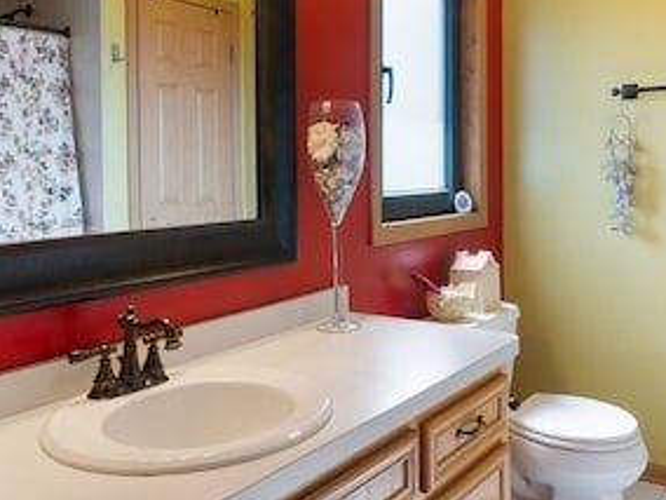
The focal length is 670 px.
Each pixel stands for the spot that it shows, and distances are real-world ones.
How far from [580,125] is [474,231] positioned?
58 centimetres

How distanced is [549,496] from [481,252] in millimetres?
821

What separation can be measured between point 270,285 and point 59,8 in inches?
31.1

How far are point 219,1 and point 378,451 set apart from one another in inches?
39.8

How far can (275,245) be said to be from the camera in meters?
1.67

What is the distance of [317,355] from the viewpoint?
147 centimetres

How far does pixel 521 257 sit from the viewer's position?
2720mm

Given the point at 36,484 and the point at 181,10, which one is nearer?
the point at 36,484

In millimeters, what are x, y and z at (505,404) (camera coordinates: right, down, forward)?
(410, 357, 1600)

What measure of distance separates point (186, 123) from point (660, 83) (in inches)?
69.5

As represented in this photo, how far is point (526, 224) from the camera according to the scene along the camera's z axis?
2.69 m

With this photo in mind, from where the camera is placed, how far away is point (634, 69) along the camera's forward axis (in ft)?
7.72

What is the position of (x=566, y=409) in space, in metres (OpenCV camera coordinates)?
(0.76, 0.50, 2.18)

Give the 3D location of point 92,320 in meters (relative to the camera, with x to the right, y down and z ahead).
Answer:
(-0.45, 0.13, 1.31)

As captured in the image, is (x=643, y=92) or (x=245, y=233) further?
(x=643, y=92)

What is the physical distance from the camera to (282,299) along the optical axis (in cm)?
172

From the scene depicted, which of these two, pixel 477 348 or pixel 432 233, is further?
pixel 432 233

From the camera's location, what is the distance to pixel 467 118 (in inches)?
100

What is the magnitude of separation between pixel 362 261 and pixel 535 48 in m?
1.25

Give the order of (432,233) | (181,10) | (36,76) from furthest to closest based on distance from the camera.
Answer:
(432,233)
(181,10)
(36,76)

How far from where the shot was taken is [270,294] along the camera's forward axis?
5.54ft

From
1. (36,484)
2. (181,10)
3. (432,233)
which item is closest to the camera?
(36,484)

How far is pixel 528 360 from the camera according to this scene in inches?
108
